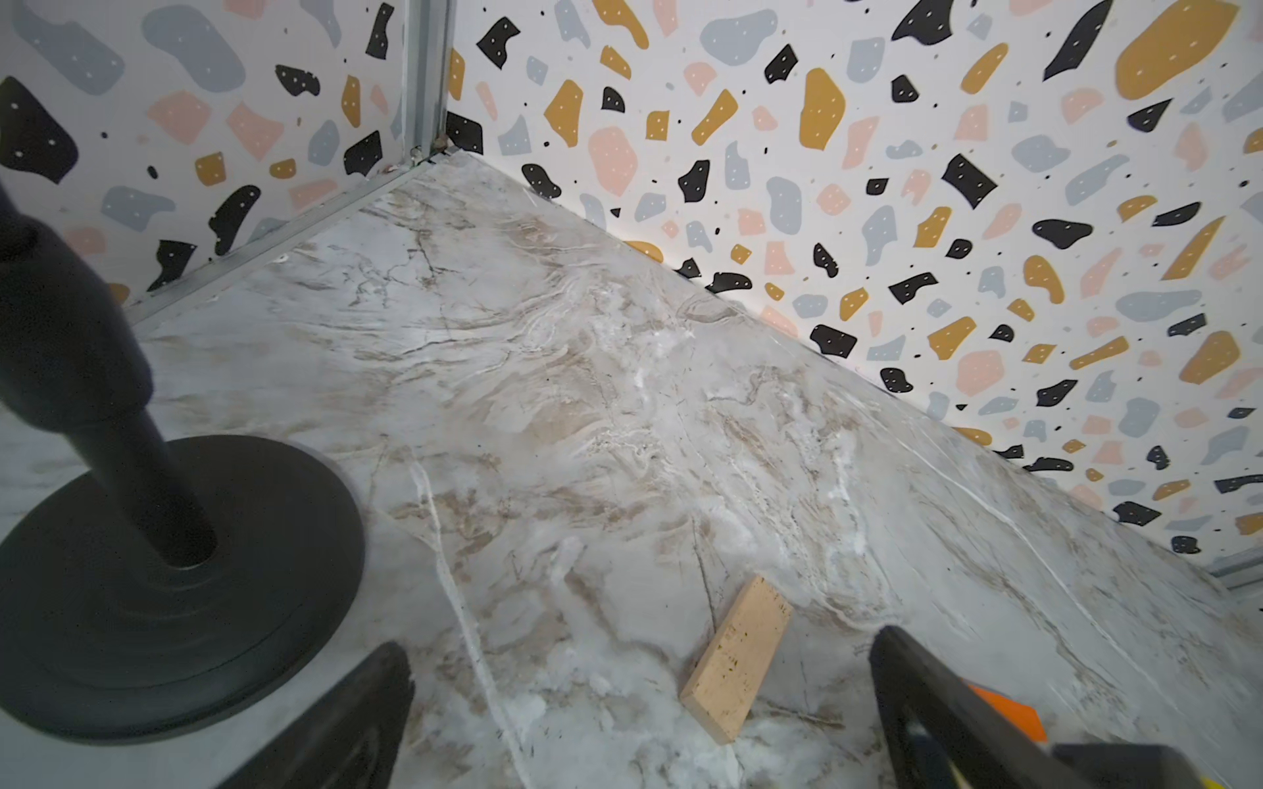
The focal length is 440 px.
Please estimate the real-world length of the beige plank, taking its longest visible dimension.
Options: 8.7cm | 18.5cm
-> 8.7cm
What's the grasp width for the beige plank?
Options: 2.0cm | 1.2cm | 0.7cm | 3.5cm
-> 3.5cm
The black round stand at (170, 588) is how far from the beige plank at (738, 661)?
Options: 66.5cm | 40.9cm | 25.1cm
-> 25.1cm
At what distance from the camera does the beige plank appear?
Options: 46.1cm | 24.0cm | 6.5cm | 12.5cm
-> 24.0cm
